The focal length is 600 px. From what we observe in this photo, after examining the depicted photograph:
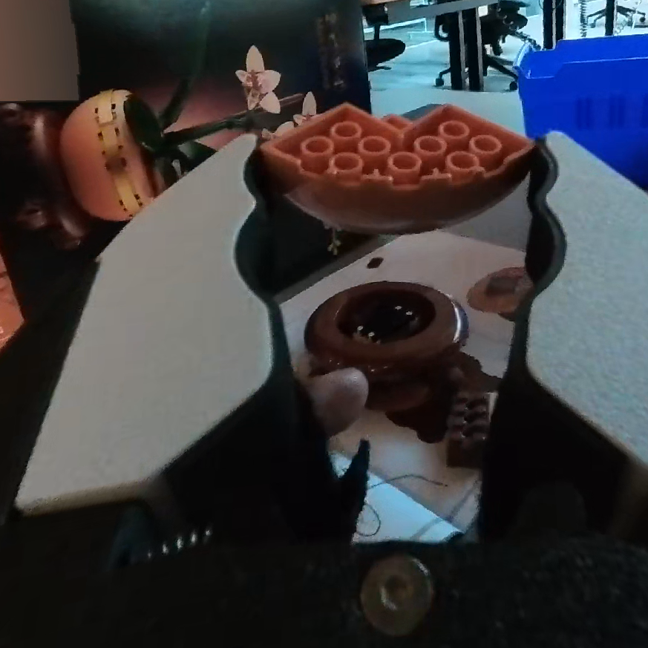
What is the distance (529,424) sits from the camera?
0.074m

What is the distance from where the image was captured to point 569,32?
3994 mm

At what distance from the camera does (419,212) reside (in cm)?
11.3

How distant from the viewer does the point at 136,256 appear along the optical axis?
0.097 metres

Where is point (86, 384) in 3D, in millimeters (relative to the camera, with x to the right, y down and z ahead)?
(-28, 5, 80)

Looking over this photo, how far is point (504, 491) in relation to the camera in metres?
0.226

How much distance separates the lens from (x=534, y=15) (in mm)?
4038

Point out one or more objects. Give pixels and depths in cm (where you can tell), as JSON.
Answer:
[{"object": "white instruction booklet", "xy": [426, 252], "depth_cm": 40.1}, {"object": "dark set box", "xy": [164, 82], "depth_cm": 28.5}, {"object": "brown ring-shaped brick build", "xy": [384, 321]}, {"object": "orange curved brick", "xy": [392, 159], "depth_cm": 11.1}]

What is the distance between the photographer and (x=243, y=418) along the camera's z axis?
2.96 inches

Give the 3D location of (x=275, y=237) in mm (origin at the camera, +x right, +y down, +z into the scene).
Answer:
(-27, -58, 367)

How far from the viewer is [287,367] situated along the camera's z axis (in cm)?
8.1

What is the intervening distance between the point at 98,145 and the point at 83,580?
0.251 metres
